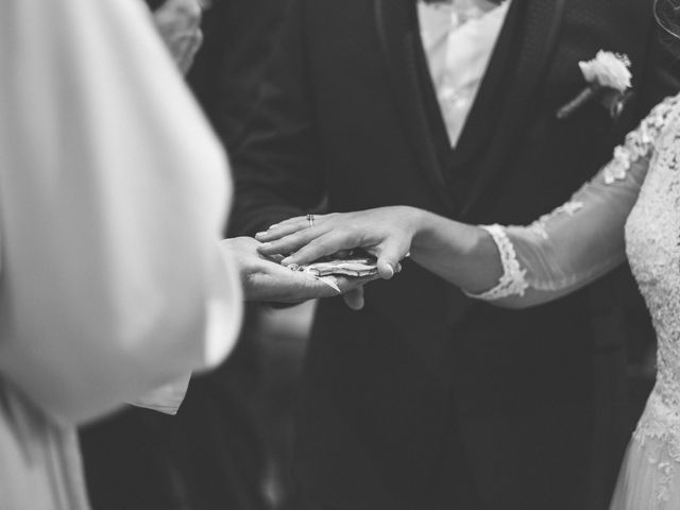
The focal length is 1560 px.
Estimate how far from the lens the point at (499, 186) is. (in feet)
It's roughly 6.0 feet from the lens.

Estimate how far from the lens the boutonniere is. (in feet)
It's roughly 5.7 feet from the lens.

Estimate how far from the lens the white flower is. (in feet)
It's roughly 5.7 feet from the lens.

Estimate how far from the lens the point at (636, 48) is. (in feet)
It's roughly 5.9 feet from the lens.

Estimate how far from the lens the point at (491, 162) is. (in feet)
It's roughly 5.9 feet from the lens.

